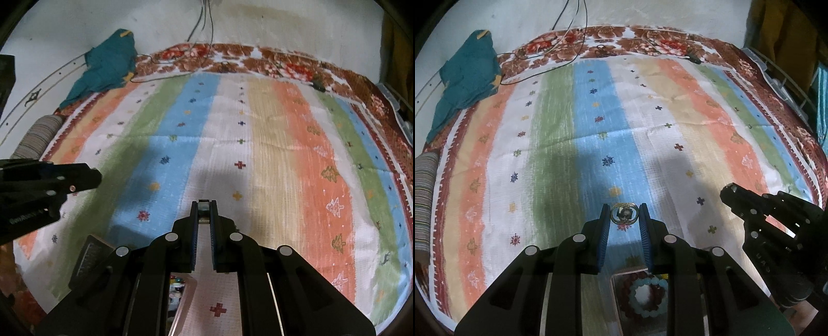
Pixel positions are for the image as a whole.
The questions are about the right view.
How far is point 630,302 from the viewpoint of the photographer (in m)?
0.17

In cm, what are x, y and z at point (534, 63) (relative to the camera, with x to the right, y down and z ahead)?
(-37.8, -44.8, 47.4)

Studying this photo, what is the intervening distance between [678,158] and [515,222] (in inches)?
12.42

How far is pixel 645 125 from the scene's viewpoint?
324 millimetres

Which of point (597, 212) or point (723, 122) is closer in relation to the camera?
point (597, 212)

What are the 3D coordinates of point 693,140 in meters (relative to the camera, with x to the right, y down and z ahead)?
(0.149, -0.065, 0.312)

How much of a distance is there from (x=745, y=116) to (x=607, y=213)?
554 millimetres

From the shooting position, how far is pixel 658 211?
0.797 ft

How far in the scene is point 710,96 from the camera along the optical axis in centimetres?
41.4

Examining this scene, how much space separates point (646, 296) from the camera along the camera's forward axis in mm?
170

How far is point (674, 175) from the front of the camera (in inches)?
10.72

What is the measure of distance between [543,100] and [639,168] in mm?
320

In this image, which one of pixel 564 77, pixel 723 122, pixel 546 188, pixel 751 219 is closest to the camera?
pixel 751 219

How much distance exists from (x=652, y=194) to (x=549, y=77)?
18.97 inches

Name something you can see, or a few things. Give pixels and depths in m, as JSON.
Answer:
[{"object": "striped woven cloth", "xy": [647, 108], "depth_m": 0.352}]

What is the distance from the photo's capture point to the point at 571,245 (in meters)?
0.07

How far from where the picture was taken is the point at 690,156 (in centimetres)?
29.3

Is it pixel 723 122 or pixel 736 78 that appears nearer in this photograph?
pixel 723 122
